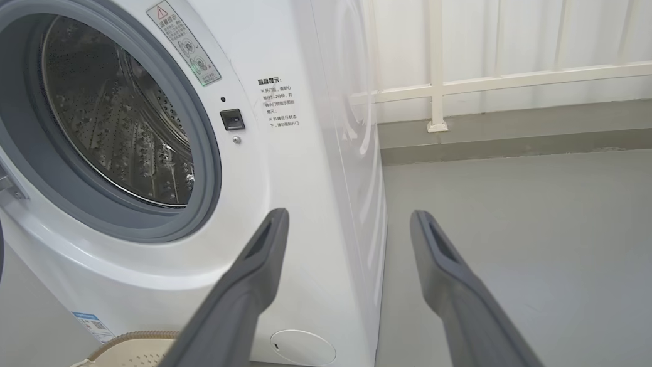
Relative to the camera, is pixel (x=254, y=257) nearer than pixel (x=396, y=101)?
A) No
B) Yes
B
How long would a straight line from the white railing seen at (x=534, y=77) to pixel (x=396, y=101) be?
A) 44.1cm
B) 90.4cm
A
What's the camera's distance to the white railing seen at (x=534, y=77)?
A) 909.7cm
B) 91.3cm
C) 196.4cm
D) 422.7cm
B
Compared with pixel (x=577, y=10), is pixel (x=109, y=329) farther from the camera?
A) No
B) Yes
A
